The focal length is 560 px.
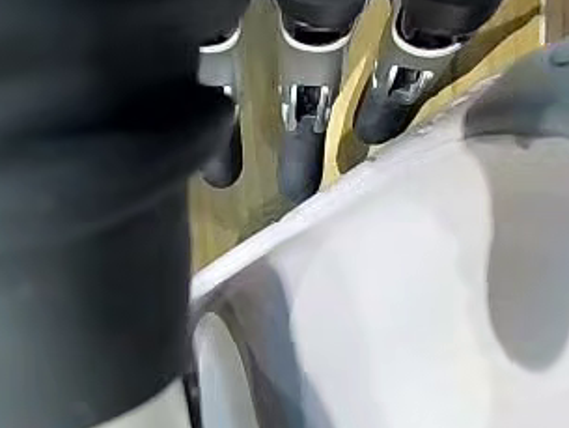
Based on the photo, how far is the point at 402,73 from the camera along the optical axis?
0.422 feet

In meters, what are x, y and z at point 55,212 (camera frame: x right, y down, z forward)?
(-0.018, 0.000, 0.044)

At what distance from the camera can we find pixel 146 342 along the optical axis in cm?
5.3

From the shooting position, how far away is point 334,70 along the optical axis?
5.00 inches

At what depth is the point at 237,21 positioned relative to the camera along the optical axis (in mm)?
61

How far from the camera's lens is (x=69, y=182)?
4.3 centimetres

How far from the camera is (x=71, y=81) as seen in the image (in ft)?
0.136

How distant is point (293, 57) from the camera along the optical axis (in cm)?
12.3

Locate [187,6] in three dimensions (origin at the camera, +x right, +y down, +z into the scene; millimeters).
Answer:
(-8, -18, 48)

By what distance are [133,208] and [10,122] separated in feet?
0.040

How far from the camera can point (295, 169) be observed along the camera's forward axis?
0.509 ft

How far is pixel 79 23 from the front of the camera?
0.132 ft

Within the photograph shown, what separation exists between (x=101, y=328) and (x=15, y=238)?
0.011 metres

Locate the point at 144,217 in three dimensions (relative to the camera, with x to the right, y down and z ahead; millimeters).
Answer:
(-13, 0, 50)

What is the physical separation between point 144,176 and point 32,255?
1.1 centimetres

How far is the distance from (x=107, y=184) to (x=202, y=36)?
0.018 meters
